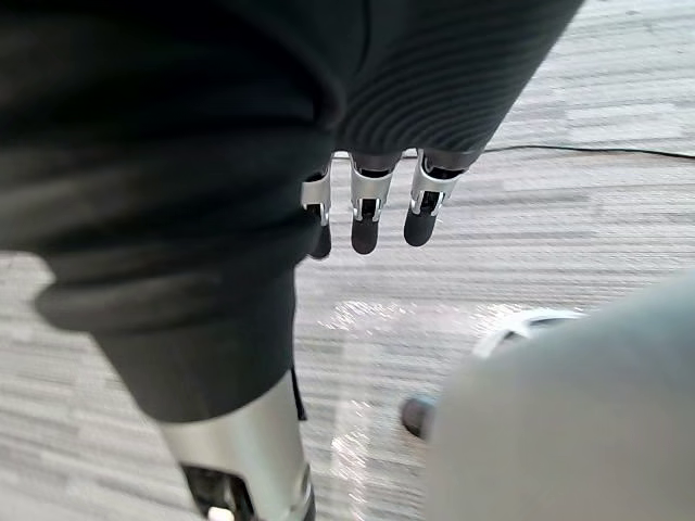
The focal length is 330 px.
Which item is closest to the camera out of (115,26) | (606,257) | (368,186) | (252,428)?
(115,26)

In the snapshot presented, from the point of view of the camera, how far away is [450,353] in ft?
1.69

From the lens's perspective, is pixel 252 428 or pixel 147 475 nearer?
pixel 252 428

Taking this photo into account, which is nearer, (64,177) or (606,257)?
(64,177)

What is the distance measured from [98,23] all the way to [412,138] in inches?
2.78

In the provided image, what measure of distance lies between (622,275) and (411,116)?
0.57 meters

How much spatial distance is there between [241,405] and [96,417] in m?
0.77

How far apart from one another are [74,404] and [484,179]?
0.90m

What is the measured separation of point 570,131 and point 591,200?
0.13 metres

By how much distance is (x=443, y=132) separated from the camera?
0.292 ft

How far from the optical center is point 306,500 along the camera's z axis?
0.245 feet

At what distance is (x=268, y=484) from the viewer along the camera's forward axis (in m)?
0.07

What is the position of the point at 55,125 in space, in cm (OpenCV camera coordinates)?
(-3.5, -1.8, 3.9)

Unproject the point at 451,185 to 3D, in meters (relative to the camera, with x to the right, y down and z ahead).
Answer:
(0.049, -0.039, 0.144)

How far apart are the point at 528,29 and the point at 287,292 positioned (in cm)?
6.7

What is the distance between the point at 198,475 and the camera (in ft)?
0.20

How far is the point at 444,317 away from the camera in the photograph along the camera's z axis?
1.744 feet

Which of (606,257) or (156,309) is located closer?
(156,309)

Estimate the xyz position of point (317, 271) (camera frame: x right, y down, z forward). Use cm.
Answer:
(-4.1, -0.4, 60.6)

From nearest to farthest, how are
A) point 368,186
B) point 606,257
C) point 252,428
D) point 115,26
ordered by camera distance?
point 115,26 < point 252,428 < point 368,186 < point 606,257

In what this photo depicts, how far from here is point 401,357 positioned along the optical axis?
530 millimetres

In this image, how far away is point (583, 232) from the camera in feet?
1.69

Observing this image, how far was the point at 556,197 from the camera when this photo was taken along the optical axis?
0.54 metres
